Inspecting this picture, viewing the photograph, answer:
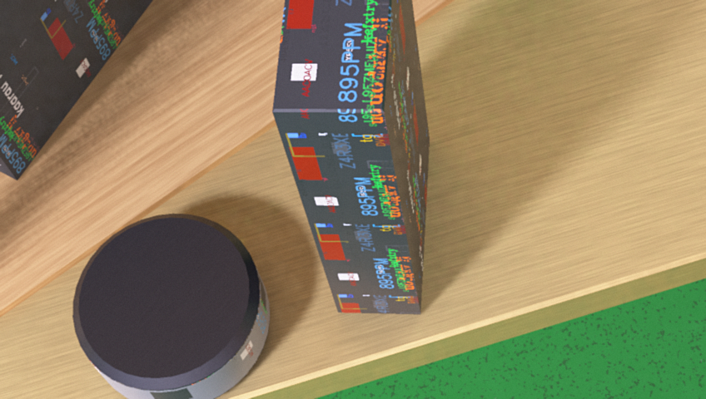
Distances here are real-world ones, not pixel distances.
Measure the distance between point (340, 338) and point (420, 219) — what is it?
67 mm

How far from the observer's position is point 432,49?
0.677 meters

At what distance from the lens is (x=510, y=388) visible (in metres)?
1.474

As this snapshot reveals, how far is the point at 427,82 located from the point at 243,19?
0.337 feet

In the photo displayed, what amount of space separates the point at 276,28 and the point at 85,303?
0.593 ft

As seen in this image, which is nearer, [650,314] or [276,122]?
[276,122]

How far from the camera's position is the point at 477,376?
1485 mm

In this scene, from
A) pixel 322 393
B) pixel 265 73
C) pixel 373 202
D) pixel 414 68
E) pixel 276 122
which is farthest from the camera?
pixel 265 73

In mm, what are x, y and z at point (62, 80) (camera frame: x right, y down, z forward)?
(-143, -59, 661)

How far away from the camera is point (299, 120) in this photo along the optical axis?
0.459 meters

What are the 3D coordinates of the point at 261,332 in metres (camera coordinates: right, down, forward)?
(-0.041, 0.060, 0.603)

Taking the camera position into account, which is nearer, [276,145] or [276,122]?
[276,122]

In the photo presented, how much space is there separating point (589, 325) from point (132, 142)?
0.926 m

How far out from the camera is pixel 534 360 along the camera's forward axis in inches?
58.50

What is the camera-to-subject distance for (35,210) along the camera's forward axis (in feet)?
2.150

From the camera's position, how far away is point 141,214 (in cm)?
64.9

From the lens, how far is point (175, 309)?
1.937 feet
